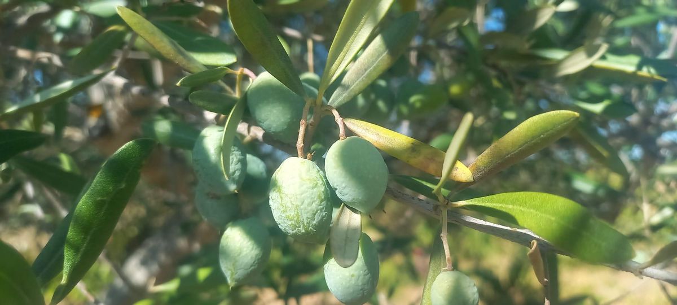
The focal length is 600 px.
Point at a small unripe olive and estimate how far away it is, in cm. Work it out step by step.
Position in the image: (300, 200)
Edges: (290, 157), (313, 243)
Apparent size = √((313 − 290)² + (243 − 157)²) = 89 px
True size ≈ 2.5 cm
Depth = focal length × true size ÷ apparent size = 600 × 2.5 ÷ 89 = 16.9 cm
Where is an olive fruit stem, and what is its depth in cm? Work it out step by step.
Position in the image: (444, 240)
Edges: (442, 207), (449, 270)
Apparent size = √((449 − 442)² + (270 − 207)²) = 63 px
True size ≈ 1.9 cm
Depth = focal length × true size ÷ apparent size = 600 × 1.9 ÷ 63 = 18.1 cm
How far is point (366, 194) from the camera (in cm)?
16.1
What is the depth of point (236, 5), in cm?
16.5
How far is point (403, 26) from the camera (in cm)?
18.9
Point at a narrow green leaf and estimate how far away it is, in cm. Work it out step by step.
Position in the image: (557, 224)
Edges: (458, 201), (633, 253)
Apparent size = √((633 − 458)² + (253 − 201)²) = 183 px
True size ≈ 5.0 cm
Depth = focal length × true size ÷ apparent size = 600 × 5.0 ÷ 183 = 16.4 cm
